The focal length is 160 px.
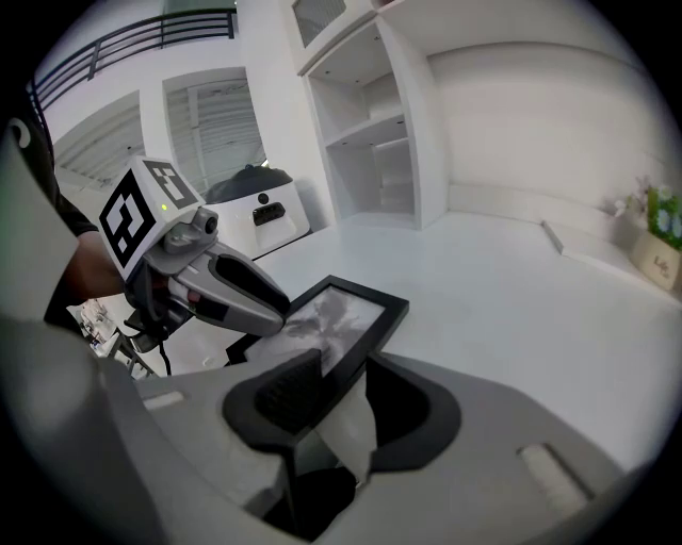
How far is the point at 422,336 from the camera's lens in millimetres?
132

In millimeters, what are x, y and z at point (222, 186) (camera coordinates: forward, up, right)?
(591, 394, -549)

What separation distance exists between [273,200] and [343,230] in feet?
1.657

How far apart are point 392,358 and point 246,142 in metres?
4.849

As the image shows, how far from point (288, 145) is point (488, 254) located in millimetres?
1274

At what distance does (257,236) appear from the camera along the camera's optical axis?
0.716 meters

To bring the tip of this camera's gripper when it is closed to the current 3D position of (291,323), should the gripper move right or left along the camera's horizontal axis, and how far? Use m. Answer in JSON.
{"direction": "left", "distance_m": 0.045}

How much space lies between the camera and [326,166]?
44.7cm

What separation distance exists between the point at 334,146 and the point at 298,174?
0.704m

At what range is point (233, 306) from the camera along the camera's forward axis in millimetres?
114

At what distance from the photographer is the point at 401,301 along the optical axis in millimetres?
148

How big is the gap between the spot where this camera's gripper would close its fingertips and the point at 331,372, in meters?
0.031

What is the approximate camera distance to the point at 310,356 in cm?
9.9

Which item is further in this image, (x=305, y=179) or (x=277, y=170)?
(x=305, y=179)

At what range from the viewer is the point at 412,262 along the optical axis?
23.8 centimetres

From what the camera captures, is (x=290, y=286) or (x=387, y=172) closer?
(x=290, y=286)

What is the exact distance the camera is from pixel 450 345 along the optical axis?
4.60 inches

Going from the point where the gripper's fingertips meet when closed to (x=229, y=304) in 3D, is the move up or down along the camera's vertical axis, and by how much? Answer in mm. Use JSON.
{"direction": "up", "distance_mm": 26}

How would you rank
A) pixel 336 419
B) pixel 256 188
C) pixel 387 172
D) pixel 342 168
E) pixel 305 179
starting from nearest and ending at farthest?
1. pixel 336 419
2. pixel 342 168
3. pixel 387 172
4. pixel 256 188
5. pixel 305 179

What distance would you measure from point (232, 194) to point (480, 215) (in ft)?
3.084

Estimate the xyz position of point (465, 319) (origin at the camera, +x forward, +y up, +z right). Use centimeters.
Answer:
(13.2, -4.8, 12.2)

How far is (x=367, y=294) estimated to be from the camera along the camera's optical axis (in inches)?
6.29

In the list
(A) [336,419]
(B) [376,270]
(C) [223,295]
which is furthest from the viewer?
(B) [376,270]

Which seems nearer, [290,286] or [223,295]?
[223,295]

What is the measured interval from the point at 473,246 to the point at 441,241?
0.198 ft

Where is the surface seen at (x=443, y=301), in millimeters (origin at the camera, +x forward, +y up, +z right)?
(159, -33, 114)

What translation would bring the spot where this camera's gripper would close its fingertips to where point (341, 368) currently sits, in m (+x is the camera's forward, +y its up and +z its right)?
(0.012, -0.026, 0.007)
